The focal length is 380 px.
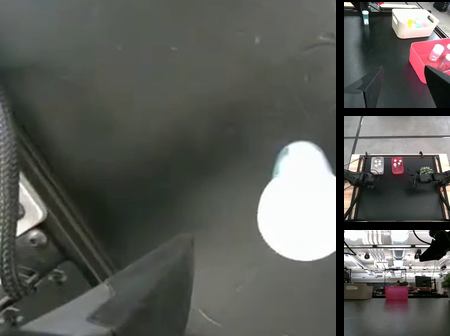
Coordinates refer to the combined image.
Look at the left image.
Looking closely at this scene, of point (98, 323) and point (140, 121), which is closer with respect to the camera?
point (98, 323)

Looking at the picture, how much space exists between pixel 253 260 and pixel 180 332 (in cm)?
13.5

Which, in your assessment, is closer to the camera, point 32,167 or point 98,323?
point 98,323

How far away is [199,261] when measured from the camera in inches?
8.96

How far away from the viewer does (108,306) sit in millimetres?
68

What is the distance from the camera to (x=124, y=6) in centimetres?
20.2

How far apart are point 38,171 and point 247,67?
0.125 m

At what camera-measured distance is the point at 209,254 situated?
0.224m

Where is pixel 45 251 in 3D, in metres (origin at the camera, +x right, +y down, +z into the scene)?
(-0.052, 0.037, 0.180)

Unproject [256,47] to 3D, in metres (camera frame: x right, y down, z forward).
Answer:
(0.044, -0.060, 0.188)

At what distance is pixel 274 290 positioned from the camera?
0.219m

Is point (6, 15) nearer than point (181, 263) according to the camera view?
No

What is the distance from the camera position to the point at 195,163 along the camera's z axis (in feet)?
0.698

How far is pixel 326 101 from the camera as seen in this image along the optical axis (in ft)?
0.604

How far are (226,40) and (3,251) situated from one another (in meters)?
0.138

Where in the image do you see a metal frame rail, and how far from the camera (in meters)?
(70, 228), 0.220 meters

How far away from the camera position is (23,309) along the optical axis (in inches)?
5.78

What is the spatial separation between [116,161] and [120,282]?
0.496 ft
